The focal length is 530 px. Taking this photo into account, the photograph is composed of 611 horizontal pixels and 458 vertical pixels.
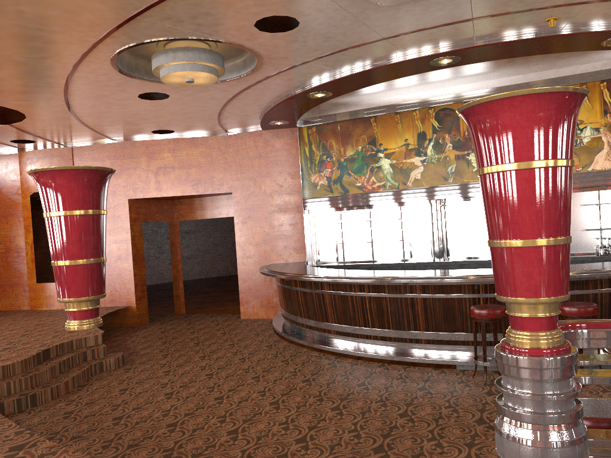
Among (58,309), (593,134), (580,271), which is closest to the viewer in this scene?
(580,271)

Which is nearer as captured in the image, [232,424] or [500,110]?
[500,110]

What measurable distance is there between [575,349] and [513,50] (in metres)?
5.33

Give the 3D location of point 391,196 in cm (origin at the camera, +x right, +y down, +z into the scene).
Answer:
(149, -69, 916)

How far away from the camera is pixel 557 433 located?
155 cm

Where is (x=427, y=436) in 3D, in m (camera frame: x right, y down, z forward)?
(0.94, 1.55, 4.09)

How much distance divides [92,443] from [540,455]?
12.9ft

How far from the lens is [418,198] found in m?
8.98

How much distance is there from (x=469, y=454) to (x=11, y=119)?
899 centimetres

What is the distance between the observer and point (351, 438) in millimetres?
4166

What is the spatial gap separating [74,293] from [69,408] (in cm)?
358

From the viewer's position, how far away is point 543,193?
1.53 metres

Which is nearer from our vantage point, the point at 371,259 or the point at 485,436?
the point at 485,436

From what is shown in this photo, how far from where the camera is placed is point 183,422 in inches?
188

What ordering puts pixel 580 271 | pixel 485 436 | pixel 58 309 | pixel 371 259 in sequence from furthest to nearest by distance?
pixel 58 309, pixel 371 259, pixel 580 271, pixel 485 436

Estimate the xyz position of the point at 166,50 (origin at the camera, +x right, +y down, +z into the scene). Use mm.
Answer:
(-1469, -1970, 5602)

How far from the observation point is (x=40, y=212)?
16.6m

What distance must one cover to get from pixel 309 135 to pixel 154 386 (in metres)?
5.50

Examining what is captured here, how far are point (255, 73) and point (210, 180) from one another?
4018 millimetres

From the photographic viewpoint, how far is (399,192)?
29.8 ft

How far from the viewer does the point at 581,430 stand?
158 centimetres

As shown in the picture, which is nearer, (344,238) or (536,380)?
(536,380)

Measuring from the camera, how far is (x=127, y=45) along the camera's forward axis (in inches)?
207
